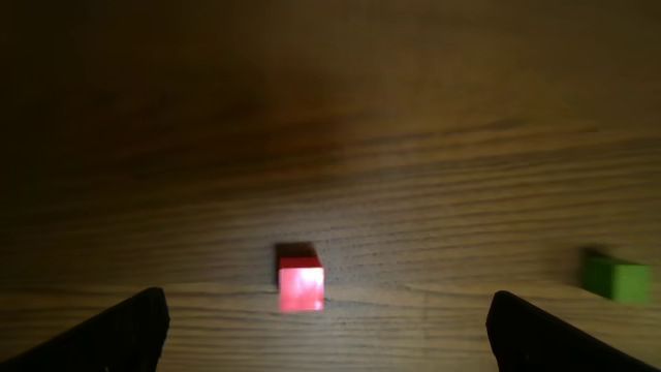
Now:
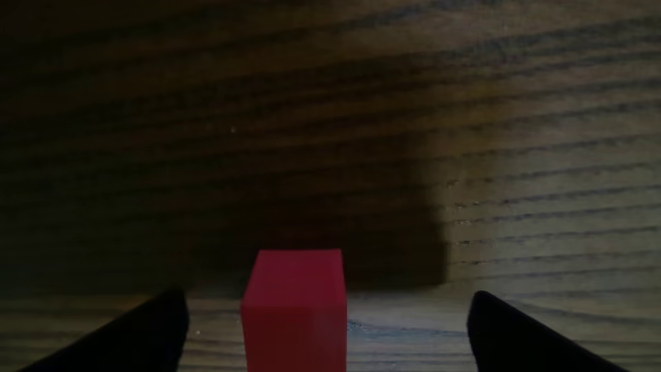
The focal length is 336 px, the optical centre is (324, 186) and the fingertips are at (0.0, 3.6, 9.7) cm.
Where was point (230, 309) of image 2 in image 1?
[262, 290]
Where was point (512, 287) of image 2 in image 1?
[398, 277]
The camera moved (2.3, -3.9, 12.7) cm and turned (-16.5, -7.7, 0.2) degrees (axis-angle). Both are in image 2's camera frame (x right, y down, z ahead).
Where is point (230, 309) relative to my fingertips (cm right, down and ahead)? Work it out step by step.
In image 1: (262, 290)
Lens distortion: small
Corrected for the turn = (262, 290) rotated by (16.5, 7.7, -0.2) degrees = (310, 189)
Shift in y = 189 - 309 = -120 px
Pixels from centre = 189 - 186 = 3 px
Depth = (focal length * move down - pixels from centre * move ahead) / shift = (336 * (-3.9) - 3 * 12.7) / (-120) = (-1310.4 - 38.1) / (-120) = -1348.5 / (-120) = 11.2 cm
Right of the camera = (x - centre x) * depth / focal length = (230 - 324) * 11.2 / 336 = -3.1 cm
Down from the camera = (y - centre y) * depth / focal length = (309 - 186) * 11.2 / 336 = 4.1 cm
From the fingertips = (right, down, depth) - fingertips = (-3.1, 4.1, 11.2) - (0.0, 3.6, 9.7) = (-3.1, 0.5, 1.5) cm
Would closing now pinch that exact spot? maybe
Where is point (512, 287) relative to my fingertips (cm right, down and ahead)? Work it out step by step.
In image 1: (398, 277)
Lens distortion: small
Corrected for the turn = (398, 277) rotated by (16.5, 7.7, -0.2) degrees = (444, 179)
Shift in y = 179 - 287 = -108 px
Pixels from centre = 179 - 186 = -7 px
Depth = (focal length * move down - pixels from centre * move ahead) / shift = (336 * (-3.9) - (-7) * 12.7) / (-108) = (-1310.4 - (-88.9)) / (-108) = -1221.5 / (-108) = 11.3 cm
Right of the camera = (x - centre x) * depth / focal length = (512 - 324) * 11.3 / 336 = 6.3 cm
Down from the camera = (y - centre y) * depth / focal length = (287 - 186) * 11.3 / 336 = 3.4 cm
From the fingertips = (right, down, depth) - fingertips = (6.3, 3.4, 11.3) - (0.0, 3.6, 9.7) = (6.3, -0.2, 1.6) cm
Would closing now pinch that exact spot? no
